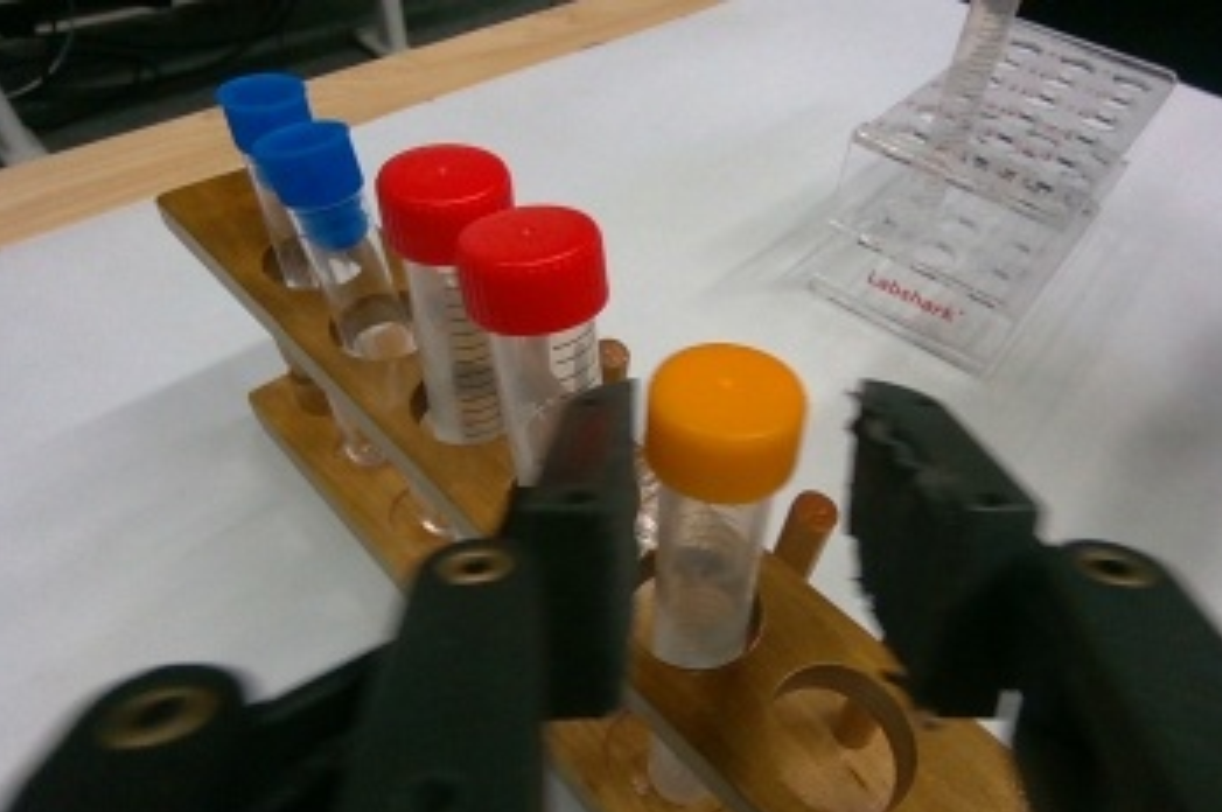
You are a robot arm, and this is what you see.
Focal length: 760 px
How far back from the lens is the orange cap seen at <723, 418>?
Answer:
80 mm
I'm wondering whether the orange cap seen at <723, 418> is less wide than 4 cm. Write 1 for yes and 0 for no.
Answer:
1
